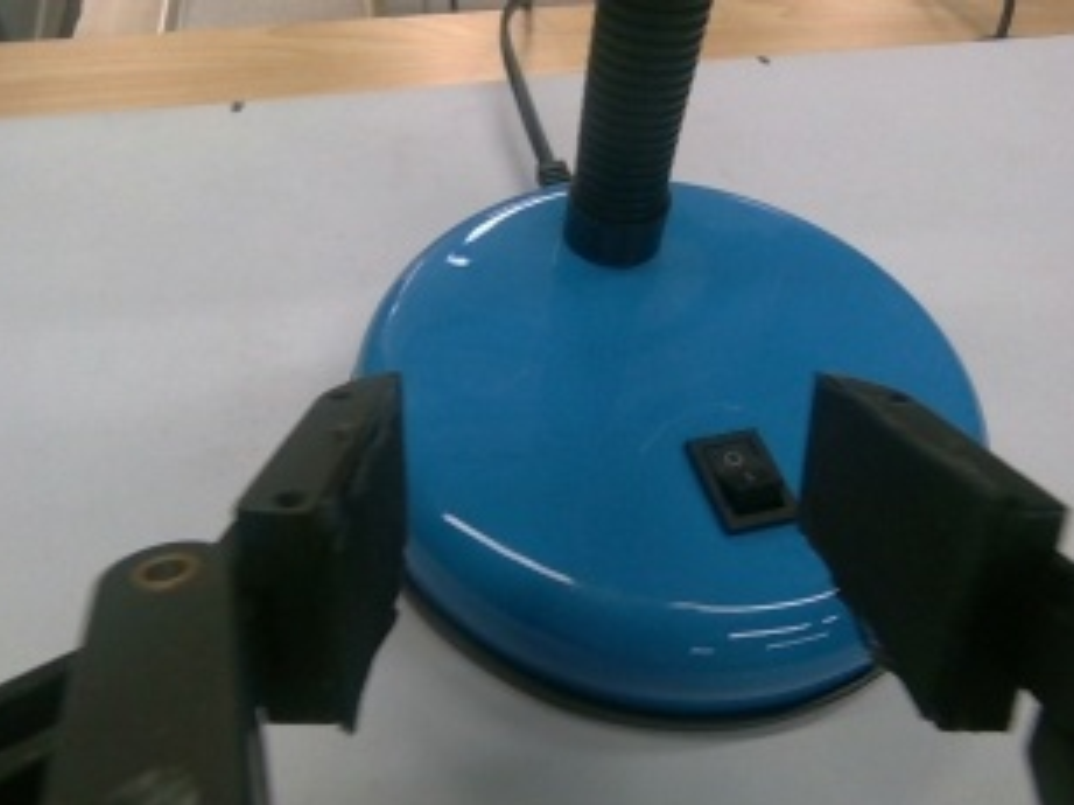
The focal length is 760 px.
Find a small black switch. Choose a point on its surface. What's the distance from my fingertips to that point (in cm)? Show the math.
Where the fingertips would meet: pixel (596, 433), depth ≈ 11.2 cm
Small black switch: pixel (736, 467), depth ≈ 14.3 cm
Ahead = object depth - fingertip depth = 14.3 - 11.2 = 3.1 cm
Right of the fingertips ≈ 2.9 cm
Down from the fingertips ≈ 0.7 cm
Distance = √(ahead² + right² + down²) = √(3.1² + 2.9² + 0.7²) = 4.3 cm
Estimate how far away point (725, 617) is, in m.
0.129
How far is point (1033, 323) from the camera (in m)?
0.211
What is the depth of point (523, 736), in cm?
13.6
